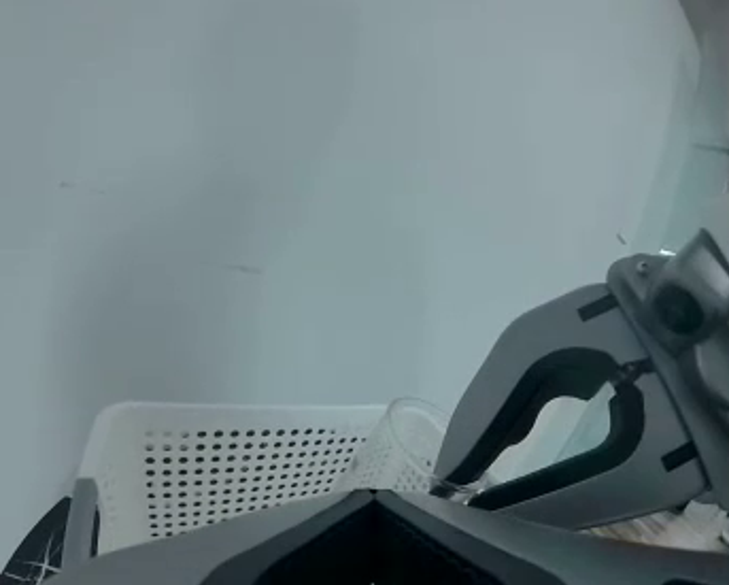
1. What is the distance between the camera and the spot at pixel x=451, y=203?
around 0.605 m
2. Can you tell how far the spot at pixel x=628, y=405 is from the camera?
around 0.103 m
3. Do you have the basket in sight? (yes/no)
yes
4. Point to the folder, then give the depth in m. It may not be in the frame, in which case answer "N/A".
N/A
